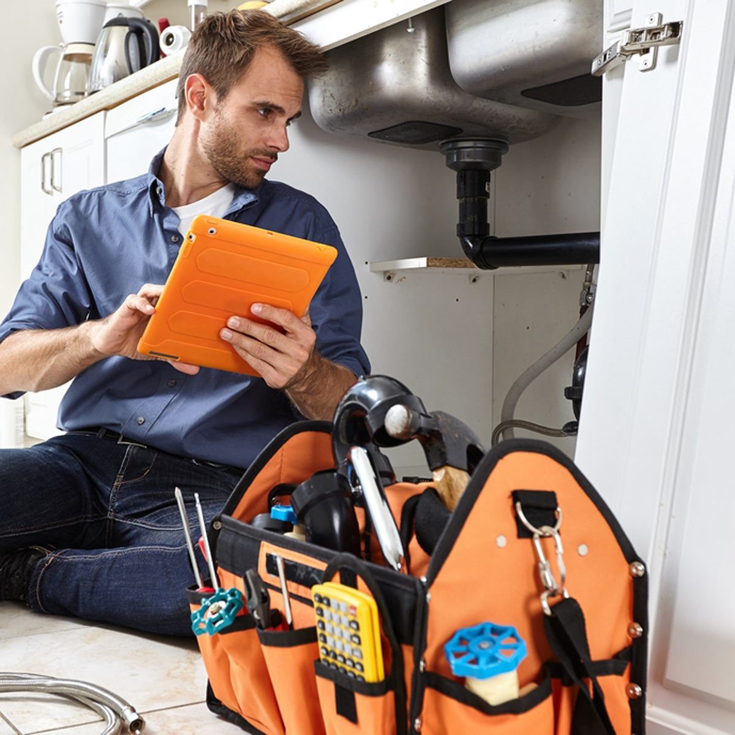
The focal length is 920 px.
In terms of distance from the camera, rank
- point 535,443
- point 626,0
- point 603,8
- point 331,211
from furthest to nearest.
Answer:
point 331,211, point 603,8, point 626,0, point 535,443

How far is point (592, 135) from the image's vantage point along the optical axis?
1815 millimetres

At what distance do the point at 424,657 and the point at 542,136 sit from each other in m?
1.43

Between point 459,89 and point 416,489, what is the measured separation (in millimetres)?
930

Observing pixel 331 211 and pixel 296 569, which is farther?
pixel 331 211

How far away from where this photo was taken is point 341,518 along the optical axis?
0.80 metres

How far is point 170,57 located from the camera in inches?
74.7

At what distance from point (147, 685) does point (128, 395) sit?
59 centimetres

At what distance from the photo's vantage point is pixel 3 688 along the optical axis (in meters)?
1.02

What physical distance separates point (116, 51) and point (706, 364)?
6.70 feet

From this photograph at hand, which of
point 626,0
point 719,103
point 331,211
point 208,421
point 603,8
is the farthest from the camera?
point 331,211

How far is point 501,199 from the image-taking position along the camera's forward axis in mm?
1975

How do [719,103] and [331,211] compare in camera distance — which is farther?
[331,211]

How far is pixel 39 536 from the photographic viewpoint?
1.43m

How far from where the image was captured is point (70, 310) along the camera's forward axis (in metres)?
1.61

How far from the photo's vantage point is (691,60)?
2.86ft

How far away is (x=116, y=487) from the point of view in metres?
1.47

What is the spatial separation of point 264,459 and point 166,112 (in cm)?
117

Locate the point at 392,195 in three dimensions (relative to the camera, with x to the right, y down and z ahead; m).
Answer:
(0.05, -0.35, 1.86)

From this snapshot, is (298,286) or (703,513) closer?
(703,513)

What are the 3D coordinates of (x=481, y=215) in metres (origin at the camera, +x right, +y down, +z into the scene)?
(0.22, -0.29, 1.75)

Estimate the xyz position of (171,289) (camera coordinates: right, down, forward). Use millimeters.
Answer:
(-253, -100, 1187)

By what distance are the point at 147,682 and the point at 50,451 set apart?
22.3 inches
